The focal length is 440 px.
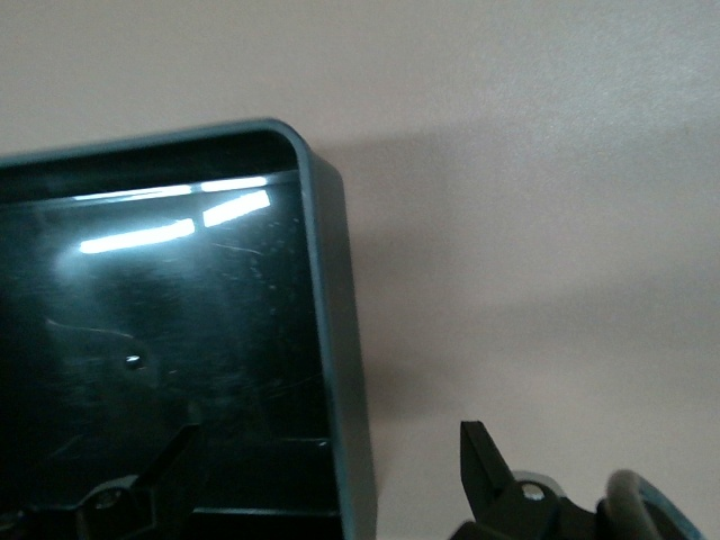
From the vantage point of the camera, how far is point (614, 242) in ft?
0.748

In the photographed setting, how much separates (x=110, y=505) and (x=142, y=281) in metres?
0.186

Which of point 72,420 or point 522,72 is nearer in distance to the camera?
point 522,72

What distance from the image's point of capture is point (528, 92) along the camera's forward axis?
8.67 inches

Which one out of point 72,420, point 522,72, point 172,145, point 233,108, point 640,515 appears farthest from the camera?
point 72,420

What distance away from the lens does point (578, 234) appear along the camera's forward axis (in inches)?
9.05

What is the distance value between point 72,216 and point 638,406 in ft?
1.152

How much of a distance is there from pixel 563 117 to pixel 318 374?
0.636 ft

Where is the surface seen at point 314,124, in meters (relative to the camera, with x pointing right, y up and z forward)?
(-0.026, 0.080, 0.235)

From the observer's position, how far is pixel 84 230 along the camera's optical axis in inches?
10.40

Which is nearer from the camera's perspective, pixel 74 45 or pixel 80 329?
pixel 74 45

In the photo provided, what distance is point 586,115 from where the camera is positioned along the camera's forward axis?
218mm

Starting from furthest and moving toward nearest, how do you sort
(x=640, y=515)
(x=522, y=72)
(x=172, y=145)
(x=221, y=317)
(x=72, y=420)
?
(x=72, y=420) → (x=221, y=317) → (x=522, y=72) → (x=172, y=145) → (x=640, y=515)

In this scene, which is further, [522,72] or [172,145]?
[522,72]

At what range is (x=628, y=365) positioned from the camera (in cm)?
23.9

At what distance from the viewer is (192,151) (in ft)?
0.593

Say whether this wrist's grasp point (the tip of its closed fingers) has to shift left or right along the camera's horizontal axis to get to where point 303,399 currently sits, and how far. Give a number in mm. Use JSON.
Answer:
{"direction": "left", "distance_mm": 25}

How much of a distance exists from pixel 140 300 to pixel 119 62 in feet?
0.456

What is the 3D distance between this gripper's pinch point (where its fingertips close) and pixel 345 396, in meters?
0.027

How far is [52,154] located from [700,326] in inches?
12.60

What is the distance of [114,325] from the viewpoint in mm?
273

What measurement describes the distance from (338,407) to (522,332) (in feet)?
0.410

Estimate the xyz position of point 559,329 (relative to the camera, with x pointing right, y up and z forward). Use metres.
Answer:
(0.109, -0.032, 0.241)

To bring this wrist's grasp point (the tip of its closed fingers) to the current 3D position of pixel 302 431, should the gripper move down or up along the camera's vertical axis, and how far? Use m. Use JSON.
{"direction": "down", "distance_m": 0.039}

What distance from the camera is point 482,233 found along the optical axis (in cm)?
23.7

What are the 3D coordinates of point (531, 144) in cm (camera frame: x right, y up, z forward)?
(8.7, 6.6, 22.5)

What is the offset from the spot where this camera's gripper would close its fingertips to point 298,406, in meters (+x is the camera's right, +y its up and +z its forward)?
(-0.028, -0.023, 0.102)
